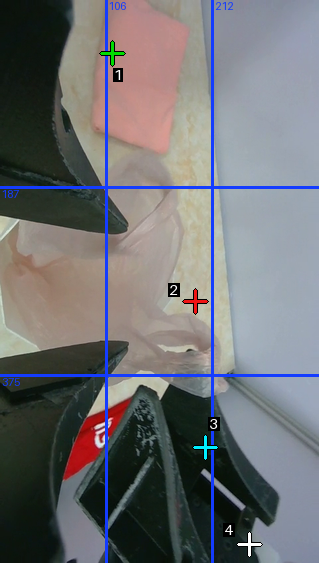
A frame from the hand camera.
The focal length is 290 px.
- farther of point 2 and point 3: point 2
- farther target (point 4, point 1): point 1
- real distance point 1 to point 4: 673 millimetres
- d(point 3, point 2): 630 millimetres
